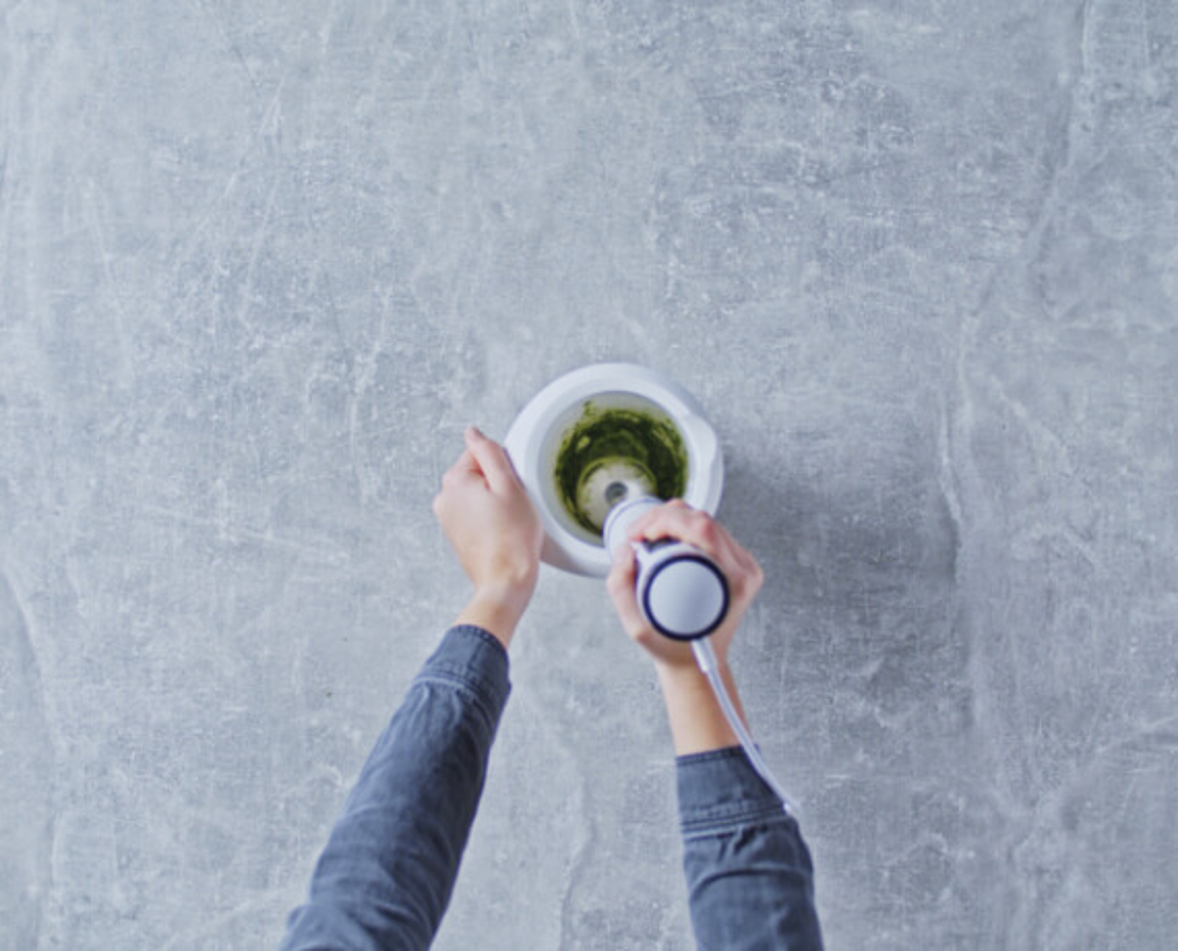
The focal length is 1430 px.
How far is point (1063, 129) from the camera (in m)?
1.312
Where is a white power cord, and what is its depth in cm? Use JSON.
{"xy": [734, 718], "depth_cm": 98.5}
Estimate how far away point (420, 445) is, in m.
1.319
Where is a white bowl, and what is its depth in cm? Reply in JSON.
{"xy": [567, 412], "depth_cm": 113.1}
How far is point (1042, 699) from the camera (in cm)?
130.6
